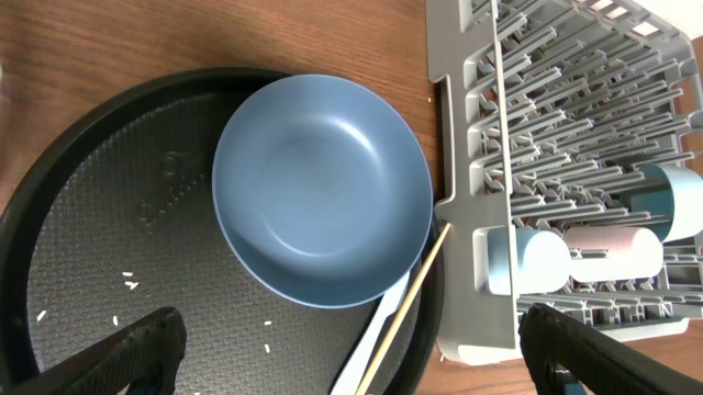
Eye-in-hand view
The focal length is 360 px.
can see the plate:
yes
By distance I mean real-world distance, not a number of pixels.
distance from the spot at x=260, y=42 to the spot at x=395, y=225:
226mm
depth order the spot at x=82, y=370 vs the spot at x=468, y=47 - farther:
the spot at x=468, y=47
